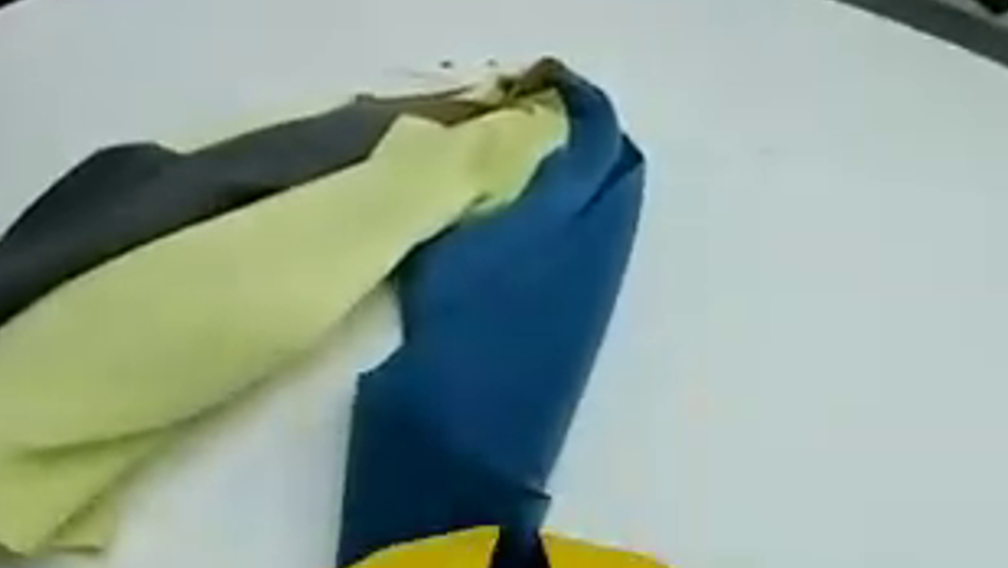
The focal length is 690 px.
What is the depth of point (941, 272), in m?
0.332
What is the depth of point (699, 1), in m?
0.705
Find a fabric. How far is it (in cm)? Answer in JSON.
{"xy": [464, 412], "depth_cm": 22.5}
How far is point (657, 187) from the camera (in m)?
0.371
